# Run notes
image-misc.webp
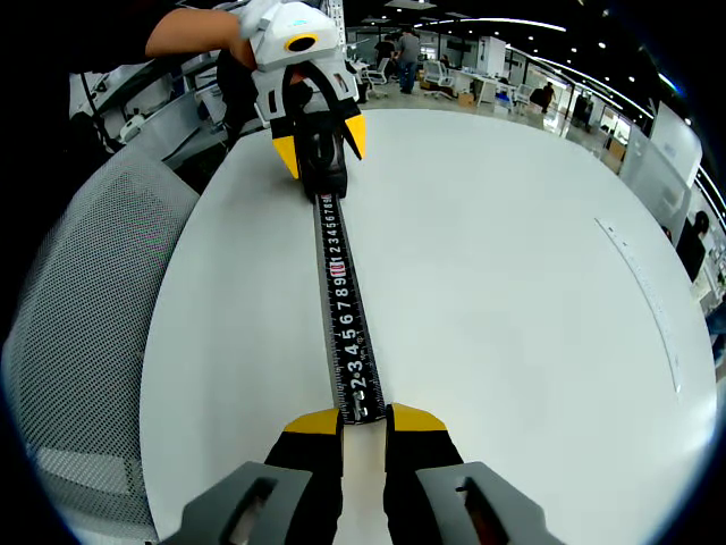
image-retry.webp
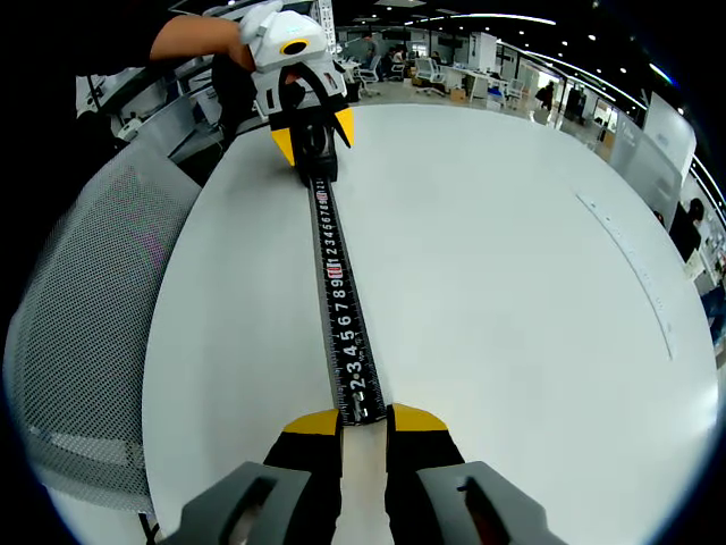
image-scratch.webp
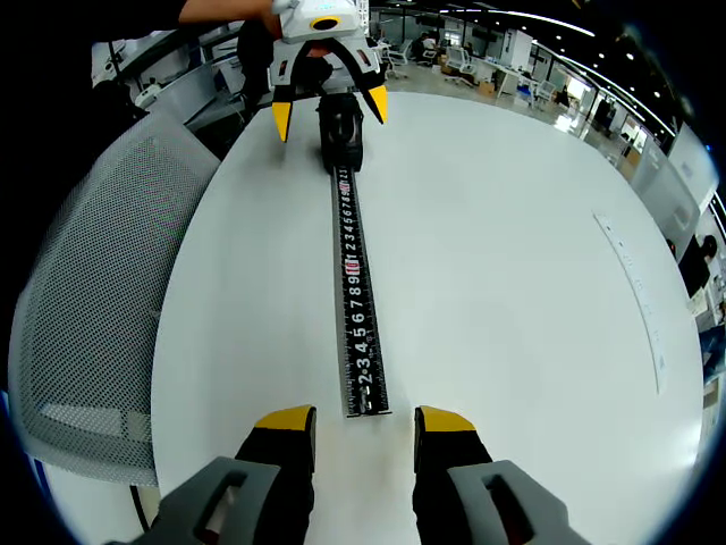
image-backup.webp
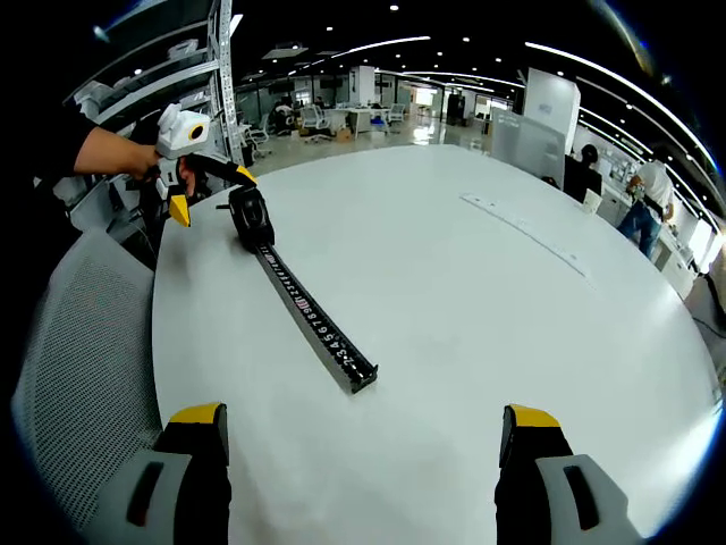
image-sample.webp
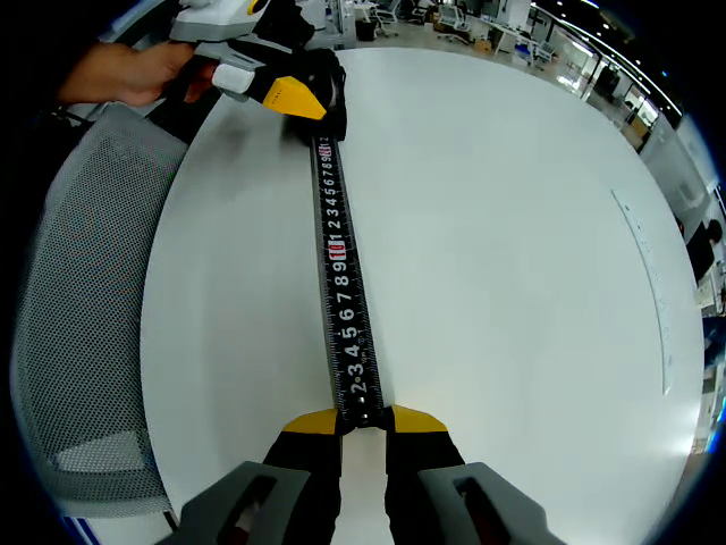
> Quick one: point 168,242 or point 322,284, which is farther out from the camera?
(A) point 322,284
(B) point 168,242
B
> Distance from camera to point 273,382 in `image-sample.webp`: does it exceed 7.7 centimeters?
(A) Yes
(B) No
A
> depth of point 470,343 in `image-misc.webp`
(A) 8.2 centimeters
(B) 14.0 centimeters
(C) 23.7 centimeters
B
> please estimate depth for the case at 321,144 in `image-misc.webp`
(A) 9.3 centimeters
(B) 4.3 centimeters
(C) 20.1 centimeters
C
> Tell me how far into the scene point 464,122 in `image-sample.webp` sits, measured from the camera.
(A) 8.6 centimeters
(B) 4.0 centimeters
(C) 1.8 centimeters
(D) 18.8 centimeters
D
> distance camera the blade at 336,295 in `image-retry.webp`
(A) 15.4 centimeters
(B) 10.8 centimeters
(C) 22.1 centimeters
A
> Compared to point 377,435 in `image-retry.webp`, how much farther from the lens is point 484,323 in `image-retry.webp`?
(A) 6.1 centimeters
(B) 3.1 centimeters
B
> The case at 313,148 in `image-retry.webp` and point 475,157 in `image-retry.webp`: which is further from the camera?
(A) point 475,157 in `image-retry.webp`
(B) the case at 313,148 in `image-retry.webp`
A
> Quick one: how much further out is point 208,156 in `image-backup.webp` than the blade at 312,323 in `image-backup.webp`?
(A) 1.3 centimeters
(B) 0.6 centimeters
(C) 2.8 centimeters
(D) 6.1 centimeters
D
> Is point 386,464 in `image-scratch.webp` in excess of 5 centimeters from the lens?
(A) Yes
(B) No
A
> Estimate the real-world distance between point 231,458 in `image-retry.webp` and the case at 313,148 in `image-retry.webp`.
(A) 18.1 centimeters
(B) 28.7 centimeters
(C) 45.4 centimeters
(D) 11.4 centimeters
B
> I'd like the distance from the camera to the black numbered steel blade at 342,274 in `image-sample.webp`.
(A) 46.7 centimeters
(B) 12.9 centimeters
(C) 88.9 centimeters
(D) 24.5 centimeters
B
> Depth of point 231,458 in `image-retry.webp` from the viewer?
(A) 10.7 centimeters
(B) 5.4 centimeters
A
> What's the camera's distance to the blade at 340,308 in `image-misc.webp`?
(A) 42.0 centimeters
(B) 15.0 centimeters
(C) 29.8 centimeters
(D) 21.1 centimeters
B
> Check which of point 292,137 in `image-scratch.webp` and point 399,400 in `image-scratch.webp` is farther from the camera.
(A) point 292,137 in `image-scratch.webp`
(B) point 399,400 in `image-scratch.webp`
A
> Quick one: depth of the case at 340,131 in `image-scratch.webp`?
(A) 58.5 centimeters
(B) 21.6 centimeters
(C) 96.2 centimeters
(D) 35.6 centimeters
B
